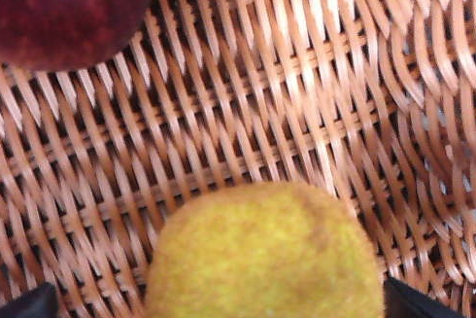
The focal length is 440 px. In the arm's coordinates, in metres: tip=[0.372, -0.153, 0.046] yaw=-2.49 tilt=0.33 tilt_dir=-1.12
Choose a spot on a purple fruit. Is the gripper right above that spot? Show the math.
Purple fruit: at (38, 2)
Where the gripper would land: (224, 292)
Gap right in the picture ≈ -0.036 m
Gap up in the picture ≈ 0.065 m
Picture right, in the arm's axes = (cos(yaw), sin(yaw)) = (cos(-2.49), sin(-2.49)) = (-0.795, -0.606)
Picture up, in the arm's axes = (-sin(yaw), cos(yaw)) = (0.606, -0.795)
Move = gap right × picture right + gap up × picture up = -0.036 × (-0.795, -0.606) + 0.065 × (0.606, -0.795) = (0.068, -0.030) m
Target = tip + move = (0.372, -0.153) + (0.068, -0.030) = (0.440, -0.183) m
Length of the move = √(0.068² + (-0.030)²) = 0.074 m
Lined up (within 0.02 m)? 0.074 ≥ 0.02, so no
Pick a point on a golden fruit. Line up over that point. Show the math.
Golden fruit: at (262, 301)
Where the gripper would land: (224, 292)
Gap right in the picture ≈ 0.006 m
Gap up in the picture ≈ 0.008 m (measured in the arm's xy plane; from this camera angle, the point appears below the landing spot)
Picture right, in the arm's axes = (cos(yaw), sin(yaw)) = (cos(-2.49), sin(-2.49)) = (-0.795, -0.606)
Picture up, in the arm's axes = (-sin(yaw), cos(yaw)) = (0.606, -0.795)
Move = gap right × picture right + gap up × picture up = 0.006 × (-0.795, -0.606) + 0.008 × (0.606, -0.795) = (0.000, -0.010) m
Target = tip + move = (0.372, -0.153) + (0.000, -0.010) = (0.372, -0.163) m
Length of the move = √(0.000² + (-0.010)²) = 0.010 m
Lined up before the move (within 0.02 m)? 0.010 < 0.02, so yes
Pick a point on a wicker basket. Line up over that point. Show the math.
Wicker basket: at (244, 97)
Where the gripper would land: (224, 292)
Gap right in the picture ≈ 0.007 m
Gap up in the picture ≈ 0.056 m
Picture right, in the arm's axes = (cos(yaw), sin(yaw)) = (cos(-2.49), sin(-2.49)) = (-0.795, -0.606)
Picture up, in the arm's axes = (-sin(yaw), cos(yaw)) = (0.606, -0.795)
Move = gap right × picture right + gap up × picture up = 0.007 × (-0.795, -0.606) + 0.056 × (0.606, -0.795) = (0.028, -0.049) m
Target = tip + move = (0.372, -0.153) + (0.028, -0.049) = (0.400, -0.202) m
Length of the move = √(0.028² + (-0.049)²) = 0.056 m
Lined up before the move (within 0.02 m)? 0.056 ≥ 0.02, so no
